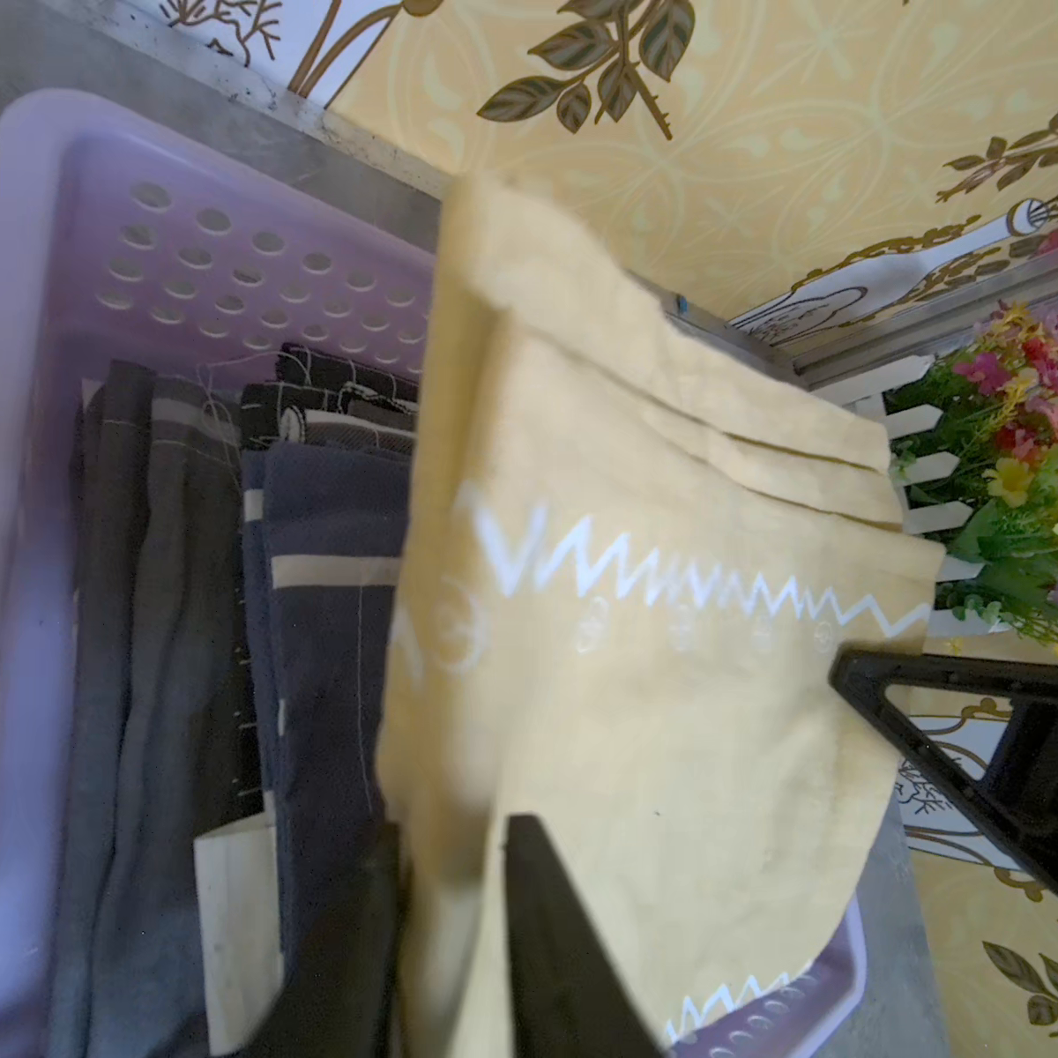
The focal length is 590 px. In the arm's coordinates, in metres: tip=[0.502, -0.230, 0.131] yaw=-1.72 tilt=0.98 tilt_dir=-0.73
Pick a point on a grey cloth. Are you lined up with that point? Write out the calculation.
Grey cloth: at (119, 409)
Going straight down, the gripper lands at: (444, 848)
Error right in the picture: about -0.042 m
Error up in the picture: about 0.098 m
Picture right, in the arm's axes = (cos(yaw), sin(yaw)) = (cos(-1.72), sin(-1.72)) = (-0.149, -0.989)
Picture up, in the arm's axes = (-sin(yaw), cos(yaw)) = (0.989, -0.149)
Move = error right * picture right + error up * picture up = -0.042 * (-0.149, -0.989) + 0.098 * (0.989, -0.149) = (0.103, 0.027) m
New position = tip + move = (0.502, -0.230) + (0.103, 0.027) = (0.605, -0.203) m
Distance to move = sqrt(0.103^2 + 0.027^2) = 0.106 m
Lined up (within 0.02 m)? 0.106 >= 0.02, so no
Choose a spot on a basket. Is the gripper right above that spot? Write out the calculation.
Basket: at (149, 255)
Going straight down, the gripper lands at: (444, 848)
Error right in the picture: about -0.044 m
Error up in the picture: about 0.132 m
Picture right, in the arm's axes = (cos(yaw), sin(yaw)) = (cos(-1.72), sin(-1.72)) = (-0.149, -0.989)
Picture up, in the arm's axes = (-sin(yaw), cos(yaw)) = (0.989, -0.149)
Move = error right * picture right + error up * picture up = -0.044 * (-0.149, -0.989) + 0.132 * (0.989, -0.149) = (0.137, 0.024) m
New position = tip + move = (0.502, -0.230) + (0.137, 0.024) = (0.639, -0.206) m
Distance to move = sqrt(0.137^2 + 0.024^2) = 0.139 m
Lined up (within 0.02 m)? 0.139 >= 0.02, so no
